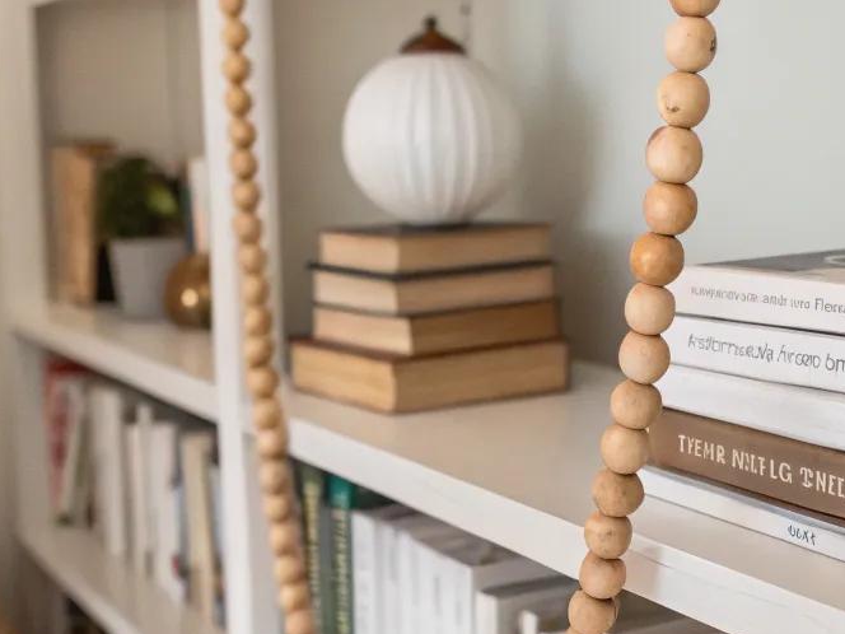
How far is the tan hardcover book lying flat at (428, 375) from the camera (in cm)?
129.4
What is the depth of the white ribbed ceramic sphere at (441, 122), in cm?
129.4
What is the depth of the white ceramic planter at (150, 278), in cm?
194.9
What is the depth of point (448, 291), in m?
1.293
